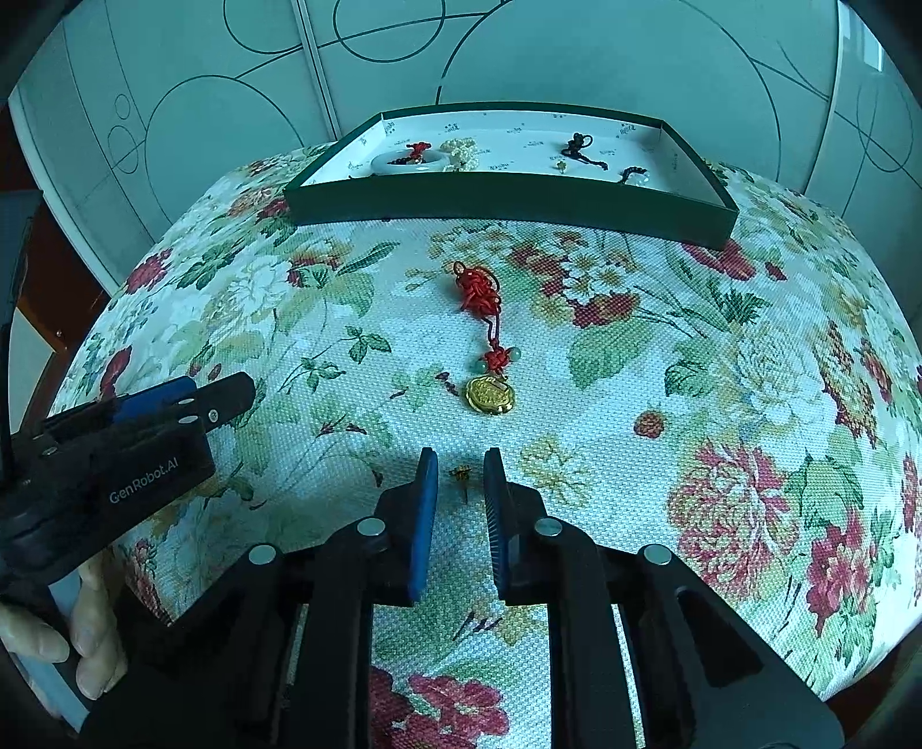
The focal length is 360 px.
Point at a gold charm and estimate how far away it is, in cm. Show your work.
Position in the image: (488, 393)
Edge pixels: (465, 394), (514, 394)
Size in the image = 514 - 465 = 49 px
Real size ≈ 2.0 cm
Distance = focal length × real size / size in the image = 360 × 2.0 / 49 = 14.7 cm
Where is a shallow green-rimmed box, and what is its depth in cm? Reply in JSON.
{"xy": [683, 204], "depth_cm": 17.1}
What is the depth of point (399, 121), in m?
0.340
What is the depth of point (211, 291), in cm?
22.4
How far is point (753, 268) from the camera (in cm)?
17.9
